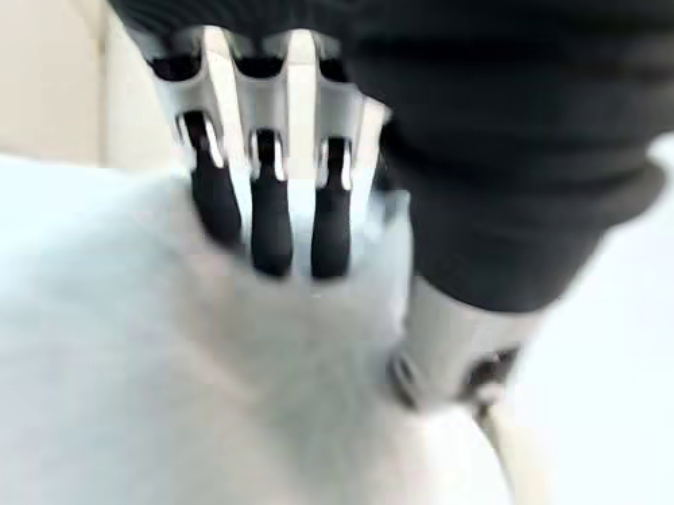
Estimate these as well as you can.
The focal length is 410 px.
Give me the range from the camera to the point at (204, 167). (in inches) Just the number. 5
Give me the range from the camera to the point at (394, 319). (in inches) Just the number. 5
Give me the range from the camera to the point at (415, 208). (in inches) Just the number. 3
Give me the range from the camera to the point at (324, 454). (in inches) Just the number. 4
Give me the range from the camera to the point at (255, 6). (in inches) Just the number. 3
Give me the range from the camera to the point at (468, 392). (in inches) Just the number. 4
